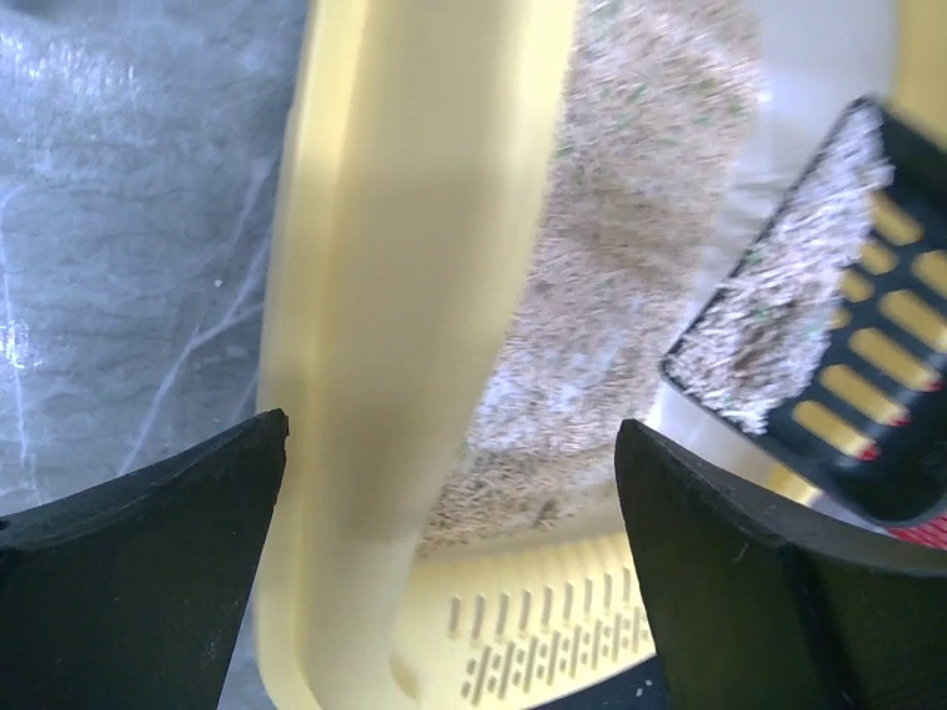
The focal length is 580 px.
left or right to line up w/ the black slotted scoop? Right.
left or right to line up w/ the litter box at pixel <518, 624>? Right.
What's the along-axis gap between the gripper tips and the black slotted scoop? About 23 millimetres.
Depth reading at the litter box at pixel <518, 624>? About 244 millimetres.
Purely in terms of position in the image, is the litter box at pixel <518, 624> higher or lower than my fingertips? Lower.
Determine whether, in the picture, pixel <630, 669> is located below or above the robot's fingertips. Below.
